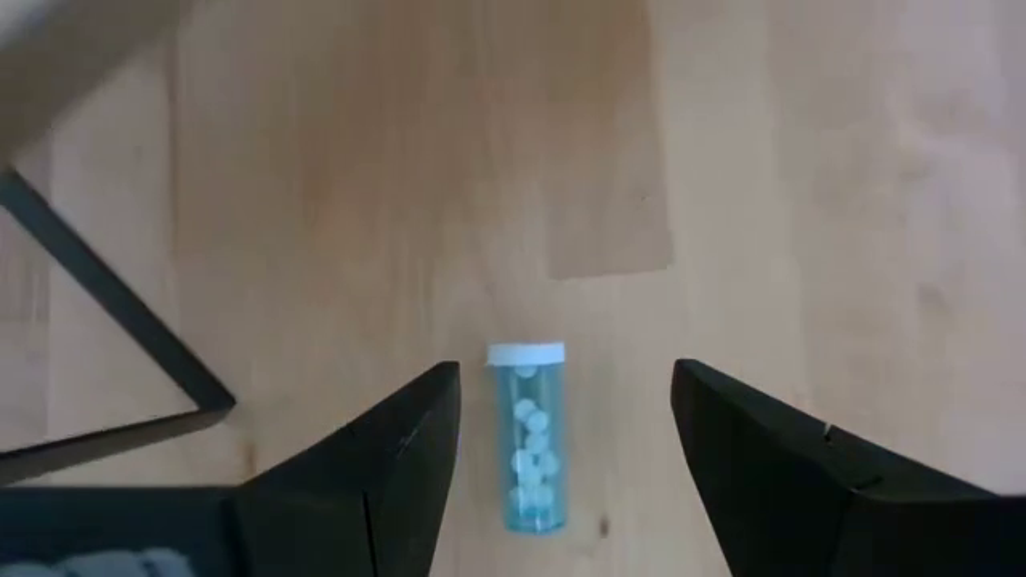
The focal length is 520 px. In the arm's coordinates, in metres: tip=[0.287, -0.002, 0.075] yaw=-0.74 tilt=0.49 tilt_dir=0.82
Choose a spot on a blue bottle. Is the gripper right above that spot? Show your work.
Blue bottle: at (529, 363)
Going straight down, the gripper lands at: (544, 372)
Offset right in the picture ≈ -0.004 m
Offset up in the picture ≈ 0.003 m
Picture right, in the arm's axes = (cos(yaw), sin(yaw)) = (cos(-0.74), sin(-0.74)) = (0.738, -0.674)
Picture up, in the arm's axes = (-sin(yaw), cos(yaw)) = (0.674, 0.738)
Move = offset right × picture right + offset up × picture up = -0.004 × (0.738, -0.674) + 0.003 × (0.674, 0.738) = (-0.001, 0.005) m
Goal = tip + move = (0.287, -0.002) + (-0.001, 0.005) = (0.286, 0.003) m
Distance to move = √((-0.001)² + 0.005²) = 0.005 m
Lined up (within 0.02 m)? 0.005 < 0.02, so yes
